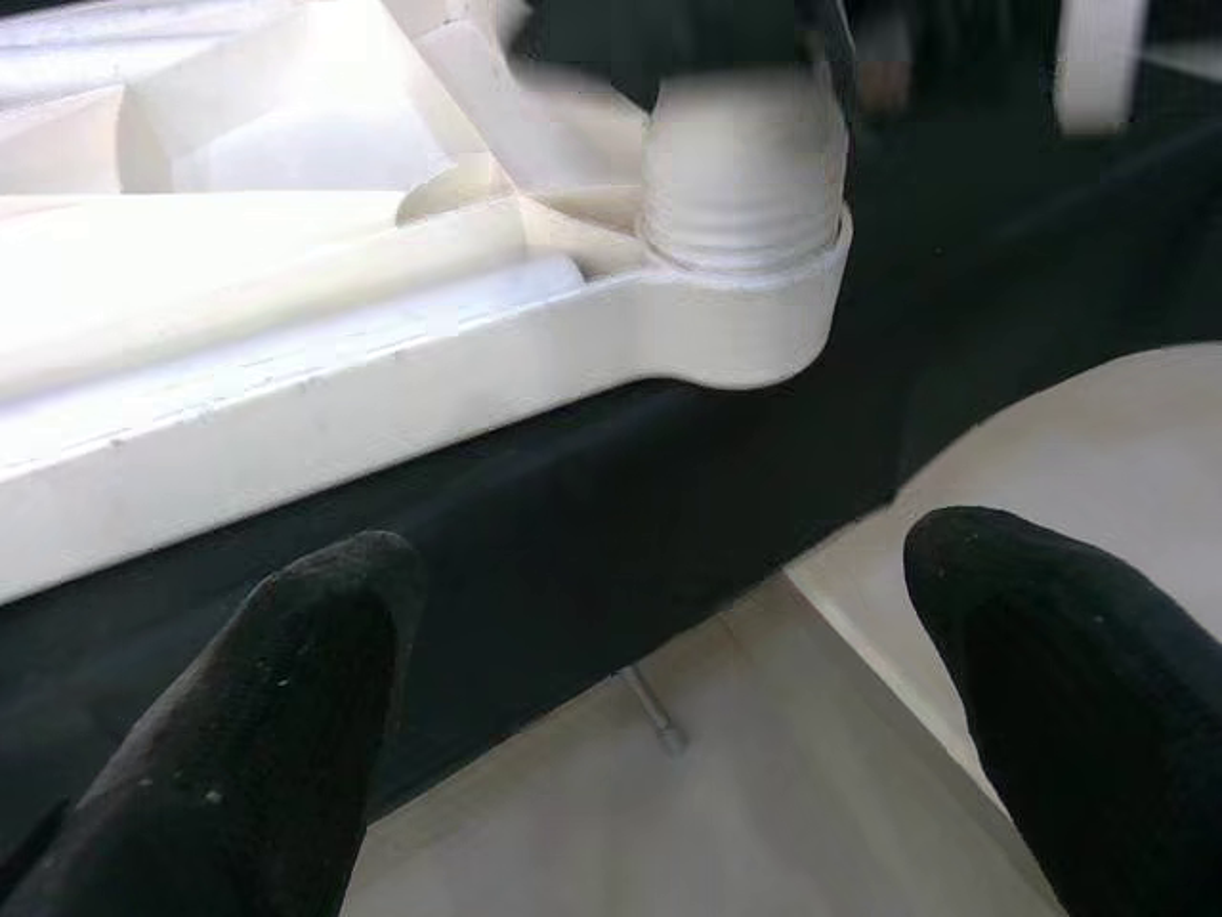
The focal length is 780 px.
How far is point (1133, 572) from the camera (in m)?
0.07
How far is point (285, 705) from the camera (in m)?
0.07
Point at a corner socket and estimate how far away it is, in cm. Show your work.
Pixel: (743, 249)
Edge pixels: (646, 169), (844, 169)
Span in pixels = 844 - 646 = 198 px
True span ~ 4.5 cm
Distance from the camera = focal length * true span / span in pixels = 780 * 4.5 / 198 = 17.7 cm
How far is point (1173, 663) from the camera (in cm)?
6.2
